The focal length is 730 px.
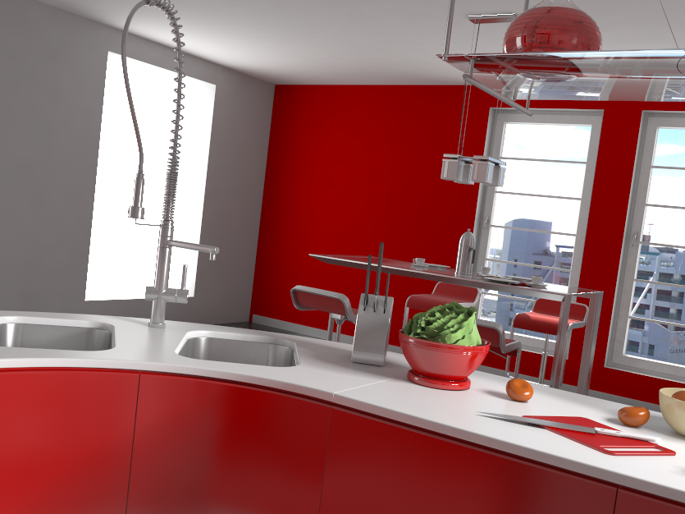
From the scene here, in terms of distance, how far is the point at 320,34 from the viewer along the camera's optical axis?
550 cm

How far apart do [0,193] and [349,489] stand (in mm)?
4758

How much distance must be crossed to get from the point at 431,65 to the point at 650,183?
2.03 m

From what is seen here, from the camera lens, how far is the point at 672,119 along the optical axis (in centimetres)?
586

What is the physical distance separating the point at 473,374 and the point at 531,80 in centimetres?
79

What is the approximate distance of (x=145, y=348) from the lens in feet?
5.92

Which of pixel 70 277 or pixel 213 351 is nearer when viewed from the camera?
pixel 213 351

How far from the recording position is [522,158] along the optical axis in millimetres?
6530

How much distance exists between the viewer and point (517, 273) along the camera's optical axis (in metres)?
6.54

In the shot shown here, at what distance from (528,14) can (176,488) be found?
1.33 m

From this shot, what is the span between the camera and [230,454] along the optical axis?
5.48 ft

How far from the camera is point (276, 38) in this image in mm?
5777

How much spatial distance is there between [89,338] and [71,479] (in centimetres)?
54

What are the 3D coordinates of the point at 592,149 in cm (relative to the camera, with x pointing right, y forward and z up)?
(212, 619, 91)

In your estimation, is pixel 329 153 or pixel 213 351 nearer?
pixel 213 351

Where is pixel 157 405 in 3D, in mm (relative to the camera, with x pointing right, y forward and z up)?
(-426, 1670, -342)

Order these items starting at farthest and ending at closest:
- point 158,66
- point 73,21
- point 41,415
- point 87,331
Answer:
point 158,66 > point 73,21 > point 87,331 > point 41,415

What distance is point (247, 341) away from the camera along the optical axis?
2.18 metres

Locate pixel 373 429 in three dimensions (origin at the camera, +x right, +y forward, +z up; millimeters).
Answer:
(65, 1521, -363)

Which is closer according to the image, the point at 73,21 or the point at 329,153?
the point at 73,21

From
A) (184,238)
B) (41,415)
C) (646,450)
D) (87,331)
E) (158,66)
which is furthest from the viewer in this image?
(184,238)

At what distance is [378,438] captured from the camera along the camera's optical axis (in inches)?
59.6

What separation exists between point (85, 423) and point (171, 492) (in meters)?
0.26
